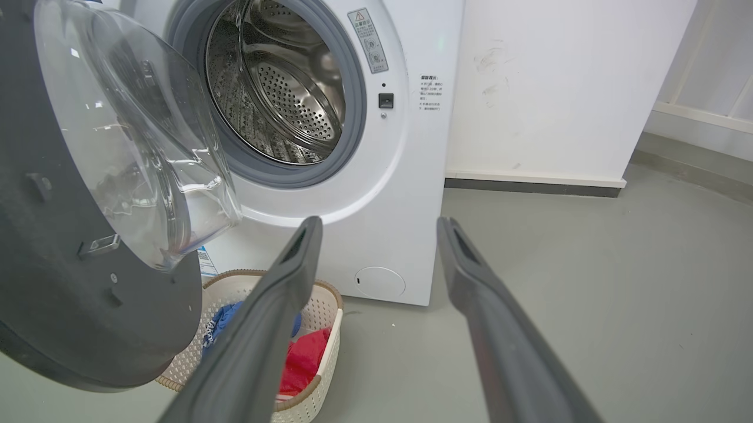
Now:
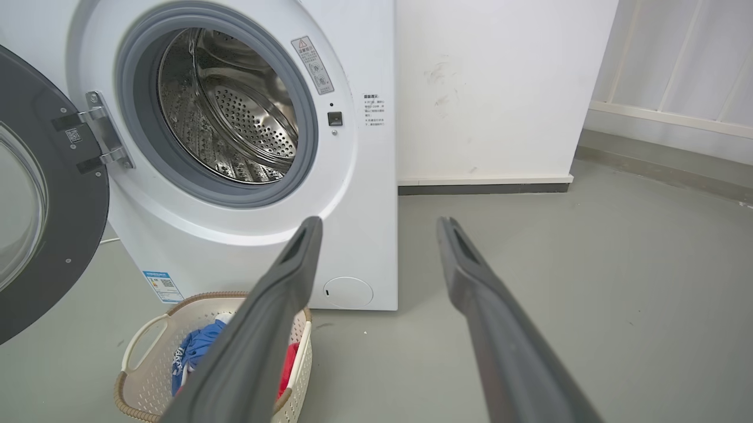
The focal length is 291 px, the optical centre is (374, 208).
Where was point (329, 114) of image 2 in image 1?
[380, 95]
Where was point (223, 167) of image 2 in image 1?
[262, 145]
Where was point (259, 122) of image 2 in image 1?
[299, 102]
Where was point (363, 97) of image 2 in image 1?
[420, 78]
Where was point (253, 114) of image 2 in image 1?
[294, 93]
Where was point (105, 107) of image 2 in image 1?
[155, 75]
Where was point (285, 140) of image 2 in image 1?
[323, 121]
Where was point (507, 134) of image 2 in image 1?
[558, 130]
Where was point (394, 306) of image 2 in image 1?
[425, 302]
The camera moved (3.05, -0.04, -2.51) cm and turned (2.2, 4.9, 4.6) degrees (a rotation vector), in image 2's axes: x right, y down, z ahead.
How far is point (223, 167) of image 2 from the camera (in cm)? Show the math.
Match in image 1: (262, 145)
Lens distortion: small
Without the rotation = (262, 145) rotated by (-2.2, -4.9, -4.6) degrees = (229, 165)
Parallax in x = 229 - 223 = 6 px, too small to triangulate
Estimated depth: about 65.6 cm
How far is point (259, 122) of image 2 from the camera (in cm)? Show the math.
Match in image 1: (299, 102)
Lens distortion: small
Without the rotation = (299, 102) rotated by (-2.2, -4.9, -4.6) degrees = (265, 119)
Parallax in x = 265 - 259 = 6 px, too small to triangulate
Estimated depth: about 87.5 cm
